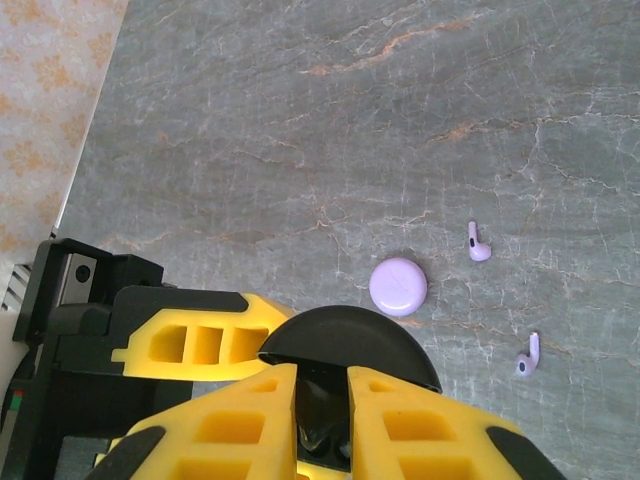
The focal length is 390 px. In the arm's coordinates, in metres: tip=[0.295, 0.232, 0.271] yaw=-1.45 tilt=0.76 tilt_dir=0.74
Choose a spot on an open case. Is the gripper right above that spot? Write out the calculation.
Open case: at (350, 339)
Where the gripper would land: (325, 383)
Offset right in the picture ≈ 0.006 m
Offset up in the picture ≈ 0.011 m
Picture right, in the arm's axes = (cos(yaw), sin(yaw)) = (cos(-1.45), sin(-1.45)) = (0.121, -0.993)
Picture up, in the arm's axes = (-sin(yaw), cos(yaw)) = (0.993, 0.121)
Move = offset right × picture right + offset up × picture up = 0.006 × (0.121, -0.993) + 0.011 × (0.993, 0.121) = (0.012, -0.005) m
Target = tip + move = (0.295, 0.232) + (0.012, -0.005) = (0.307, 0.227) m
Distance to move = √(0.012² + (-0.005)²) = 0.013 m
Lined up (within 0.02 m)? 0.013 < 0.02, so yes
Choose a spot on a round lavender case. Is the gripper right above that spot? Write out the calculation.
Round lavender case: at (399, 286)
Where the gripper would land: (325, 383)
Offset right in the picture ≈ -0.057 m, after correcting for the viewing angle (in raw pixels, the point is right of the landing spot)
Offset up in the picture ≈ 0.027 m
Picture right, in the arm's axes = (cos(yaw), sin(yaw)) = (cos(-1.45), sin(-1.45)) = (0.121, -0.993)
Picture up, in the arm's axes = (-sin(yaw), cos(yaw)) = (0.993, 0.121)
Move = offset right × picture right + offset up × picture up = -0.057 × (0.121, -0.993) + 0.027 × (0.993, 0.121) = (0.020, 0.060) m
Target = tip + move = (0.295, 0.232) + (0.020, 0.060) = (0.315, 0.292) m
Distance to move = √(0.020² + 0.060²) = 0.063 m
Lined up (within 0.02 m)? 0.063 ≥ 0.02, so no
